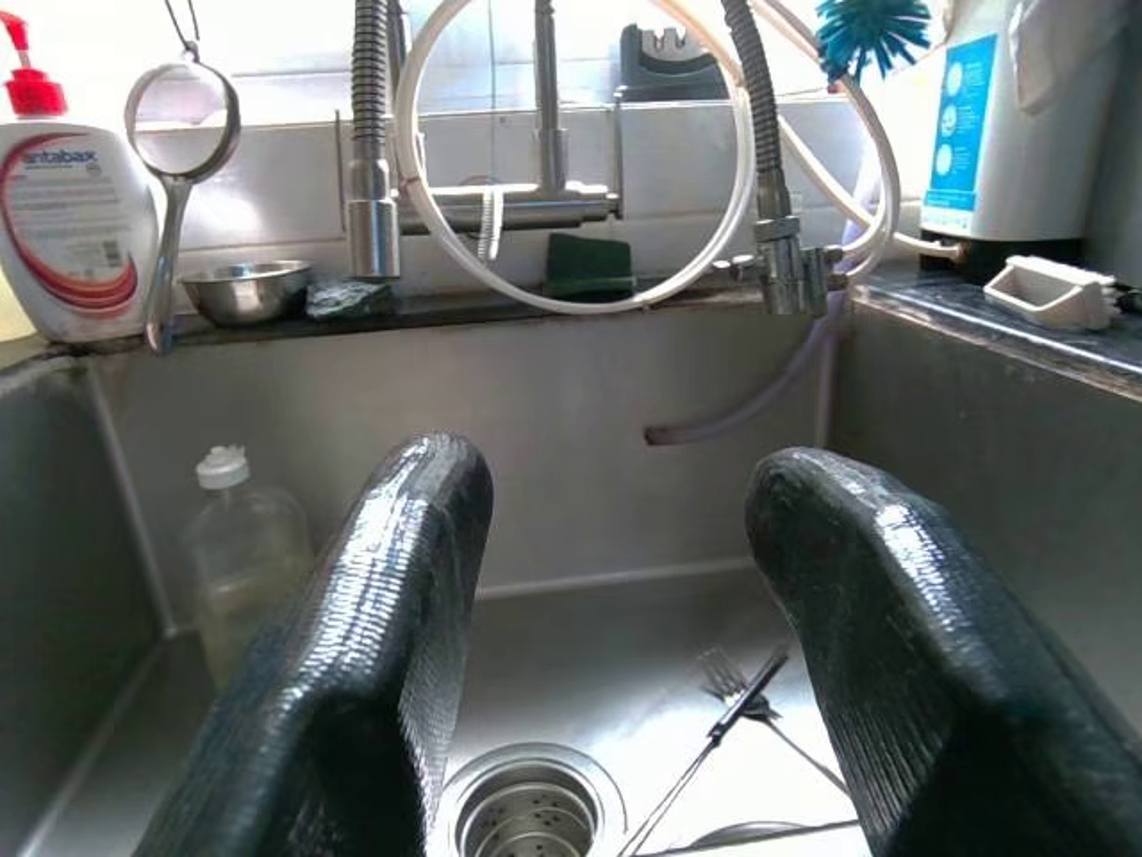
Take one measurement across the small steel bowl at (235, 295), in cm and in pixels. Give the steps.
Actual span ≈ 7.3 cm
Edges: (193, 303), (309, 283)
Span in pixels = √((309 - 193)² + (303 - 283)²) = 118 px
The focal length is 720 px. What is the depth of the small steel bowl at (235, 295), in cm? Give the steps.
Depth = focal length · actual span / span in pixels = 720 · 7.3 / 118 = 44.5 cm
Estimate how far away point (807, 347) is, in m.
0.514
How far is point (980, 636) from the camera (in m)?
0.059
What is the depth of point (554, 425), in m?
0.516
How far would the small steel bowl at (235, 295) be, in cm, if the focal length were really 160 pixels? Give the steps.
Depth = focal length · actual span / span in pixels = 160 · 7.3 / 118 = 9.9 cm
